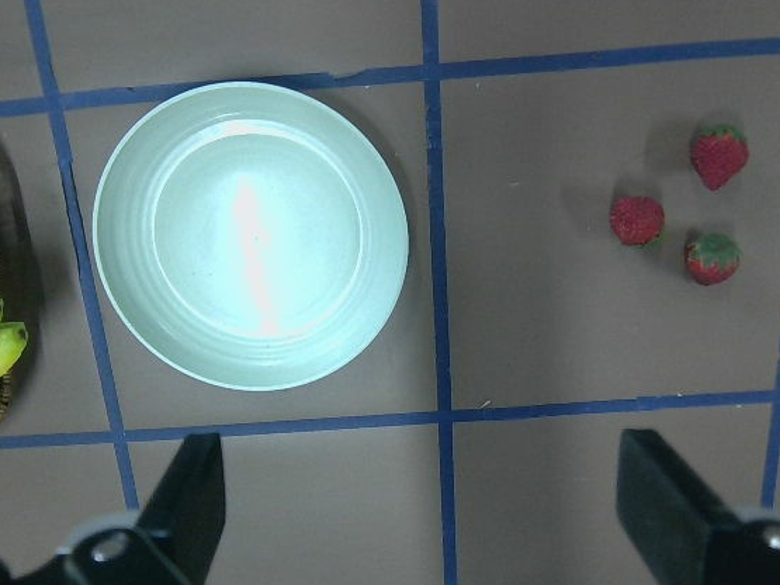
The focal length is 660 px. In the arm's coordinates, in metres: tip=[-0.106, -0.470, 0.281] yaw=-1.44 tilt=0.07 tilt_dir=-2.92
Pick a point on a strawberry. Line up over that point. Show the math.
Strawberry: pixel (718, 153)
Where the gripper would land: (397, 231)
Error right in the picture ≈ 0.192 m
Error up in the picture ≈ 0.045 m
Picture right, in the arm's axes = (cos(yaw), sin(yaw)) = (cos(-1.44), sin(-1.44)) = (0.130, -0.991)
Picture up, in the arm's axes = (-sin(yaw), cos(yaw)) = (0.991, 0.130)
Move = error right · picture right + error up · picture up = 0.192 · (0.130, -0.991) + 0.045 · (0.991, 0.130) = (0.070, -0.184) m
Goal = tip + move = (-0.106, -0.470) + (0.070, -0.184) = (-0.036, -0.654) m
Distance to move = √(0.070² + (-0.184)²) = 0.197 m
Already lined up (within 0.02 m)? 0.197 ≥ 0.02, so no
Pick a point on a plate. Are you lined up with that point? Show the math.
Plate: pixel (250, 227)
Where the gripper would land: (397, 231)
Error right in the picture ≈ -0.094 m
Error up in the picture ≈ 0.003 m
Picture right, in the arm's axes = (cos(yaw), sin(yaw)) = (cos(-1.44), sin(-1.44)) = (0.130, -0.991)
Picture up, in the arm's axes = (-sin(yaw), cos(yaw)) = (0.991, 0.130)
Move = error right · picture right + error up · picture up = -0.094 · (0.130, -0.991) + 0.003 · (0.991, 0.130) = (-0.009, 0.094) m
Goal = tip + move = (-0.106, -0.470) + (-0.009, 0.094) = (-0.115, -0.376) m
Distance to move = √((-0.009)² + 0.094²) = 0.094 m
Lined up (within 0.02 m)? 0.094 ≥ 0.02, so no
